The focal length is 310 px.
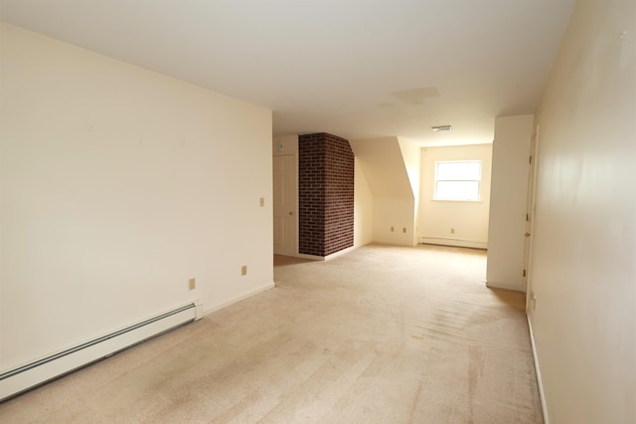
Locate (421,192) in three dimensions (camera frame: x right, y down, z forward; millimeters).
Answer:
(2421, -452, 7320)

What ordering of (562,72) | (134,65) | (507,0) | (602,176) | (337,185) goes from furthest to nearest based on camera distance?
1. (337,185)
2. (134,65)
3. (562,72)
4. (507,0)
5. (602,176)

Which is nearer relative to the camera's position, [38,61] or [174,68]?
[38,61]

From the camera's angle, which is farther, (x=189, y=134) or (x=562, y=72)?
(x=189, y=134)

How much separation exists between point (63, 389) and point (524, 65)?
401 cm

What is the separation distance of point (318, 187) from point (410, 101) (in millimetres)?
2469

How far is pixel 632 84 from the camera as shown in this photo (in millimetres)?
819

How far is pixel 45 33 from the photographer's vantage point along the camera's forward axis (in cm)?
203

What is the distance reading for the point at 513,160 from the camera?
405 cm

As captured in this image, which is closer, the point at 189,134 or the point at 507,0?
the point at 507,0

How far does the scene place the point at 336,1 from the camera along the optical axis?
5.34 ft

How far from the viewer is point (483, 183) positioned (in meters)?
6.61

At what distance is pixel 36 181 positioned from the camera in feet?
6.73

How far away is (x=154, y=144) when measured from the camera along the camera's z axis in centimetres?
272

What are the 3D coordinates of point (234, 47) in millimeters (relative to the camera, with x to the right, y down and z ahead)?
(-581, -1138, 2172)

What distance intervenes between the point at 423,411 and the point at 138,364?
2028mm

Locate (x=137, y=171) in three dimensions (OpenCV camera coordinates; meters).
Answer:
(-1.50, -0.33, 2.61)

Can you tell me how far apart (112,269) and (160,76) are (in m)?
1.67

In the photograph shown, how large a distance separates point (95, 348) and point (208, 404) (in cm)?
107

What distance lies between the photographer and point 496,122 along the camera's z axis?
4125 mm

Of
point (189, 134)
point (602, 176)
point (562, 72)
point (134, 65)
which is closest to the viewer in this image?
point (602, 176)

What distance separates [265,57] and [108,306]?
2264 mm

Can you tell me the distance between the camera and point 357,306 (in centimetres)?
351
